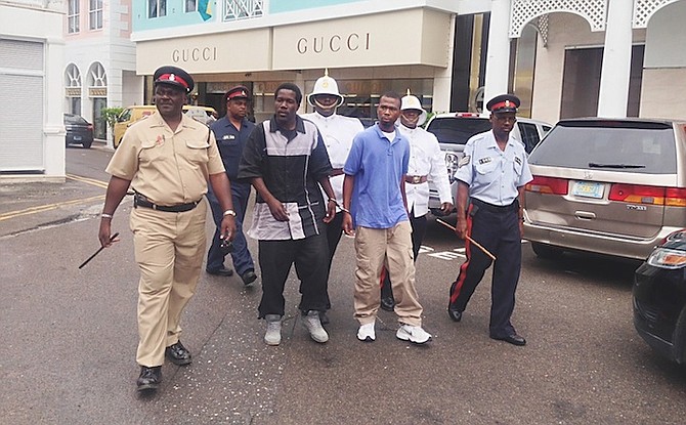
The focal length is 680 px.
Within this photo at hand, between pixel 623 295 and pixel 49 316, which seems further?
pixel 623 295

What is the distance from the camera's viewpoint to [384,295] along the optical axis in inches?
230

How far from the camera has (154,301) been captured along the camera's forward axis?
3967 mm

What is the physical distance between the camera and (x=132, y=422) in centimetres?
357

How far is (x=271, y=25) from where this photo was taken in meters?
21.4

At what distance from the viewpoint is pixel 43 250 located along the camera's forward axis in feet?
25.4

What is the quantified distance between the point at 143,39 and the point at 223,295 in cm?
2339

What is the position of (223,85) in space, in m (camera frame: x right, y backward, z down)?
(-4.71, -26.94, -5.02)

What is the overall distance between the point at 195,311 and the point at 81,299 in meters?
1.05

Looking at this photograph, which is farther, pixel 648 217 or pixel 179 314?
pixel 648 217

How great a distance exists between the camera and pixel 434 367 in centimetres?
447

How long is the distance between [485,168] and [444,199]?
541 mm

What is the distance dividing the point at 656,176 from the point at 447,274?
86.8 inches

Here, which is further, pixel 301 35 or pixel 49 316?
pixel 301 35

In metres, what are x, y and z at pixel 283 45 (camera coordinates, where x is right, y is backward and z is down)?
(-1.86, -21.17, -5.18)

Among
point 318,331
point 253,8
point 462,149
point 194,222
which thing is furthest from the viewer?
point 253,8

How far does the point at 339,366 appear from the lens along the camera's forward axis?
175 inches

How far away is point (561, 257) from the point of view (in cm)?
805

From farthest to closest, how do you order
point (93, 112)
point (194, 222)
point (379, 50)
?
point (93, 112) > point (379, 50) > point (194, 222)

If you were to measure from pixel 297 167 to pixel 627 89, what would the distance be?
32.4 feet

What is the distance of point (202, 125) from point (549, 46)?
44.4 ft

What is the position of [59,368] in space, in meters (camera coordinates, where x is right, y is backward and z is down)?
(-1.77, -4.27, 0.97)

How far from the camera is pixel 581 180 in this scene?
6.60m
